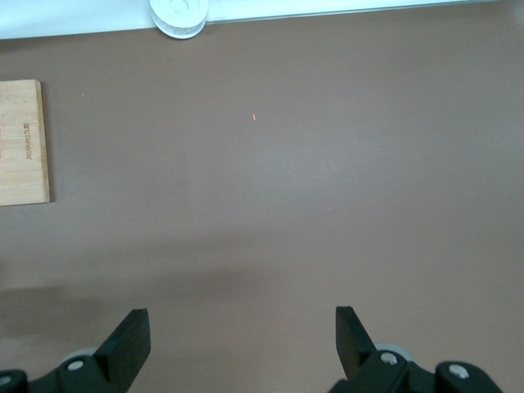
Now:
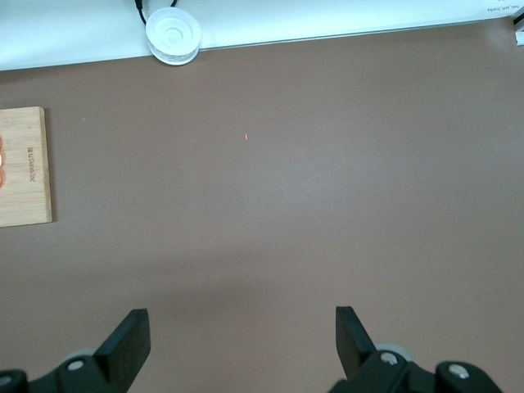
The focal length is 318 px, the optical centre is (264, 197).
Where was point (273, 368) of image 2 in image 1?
[276, 356]
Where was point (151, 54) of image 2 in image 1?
[155, 26]
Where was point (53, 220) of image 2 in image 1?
[51, 200]
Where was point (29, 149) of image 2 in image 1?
[25, 125]
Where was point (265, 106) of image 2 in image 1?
[275, 86]
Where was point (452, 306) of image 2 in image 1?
[461, 298]
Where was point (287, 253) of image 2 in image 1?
[294, 240]
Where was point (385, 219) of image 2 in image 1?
[396, 207]
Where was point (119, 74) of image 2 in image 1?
[120, 46]
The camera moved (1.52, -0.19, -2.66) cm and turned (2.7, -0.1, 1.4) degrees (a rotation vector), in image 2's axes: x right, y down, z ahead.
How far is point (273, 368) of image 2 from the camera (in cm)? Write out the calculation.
Same point in image 1: (276, 356)
Lens distortion: small
With the camera's turn undone = (276, 356) rotated by (-2.7, 0.1, -1.4) degrees = (281, 375)
Parallax in x = 281 − 273 = 8 px, too small to triangulate
Depth by eye ≈ 63.5 cm
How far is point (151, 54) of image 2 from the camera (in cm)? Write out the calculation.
Same point in image 1: (155, 26)
Lens distortion: small
With the camera's turn undone = (155, 26) rotated by (-2.7, 0.1, -1.4) degrees = (154, 48)
Parallax in y = 48 − 54 = -6 px, too small to triangulate
Depth by eye ≈ 66.4 cm
